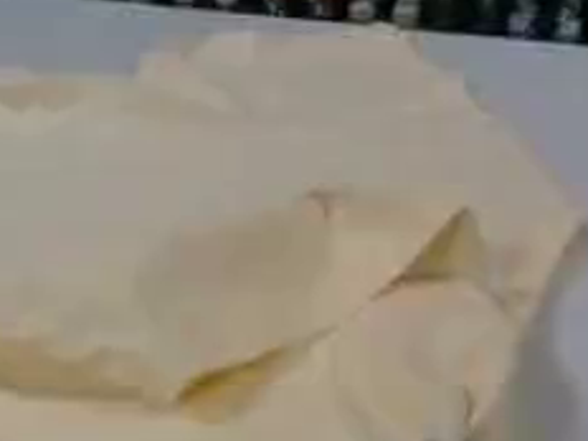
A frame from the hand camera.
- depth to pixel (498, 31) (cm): 127.5
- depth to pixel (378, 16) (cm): 137.4
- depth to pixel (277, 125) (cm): 44.3
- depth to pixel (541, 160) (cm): 41.9
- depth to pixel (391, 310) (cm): 27.7
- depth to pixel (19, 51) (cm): 55.7
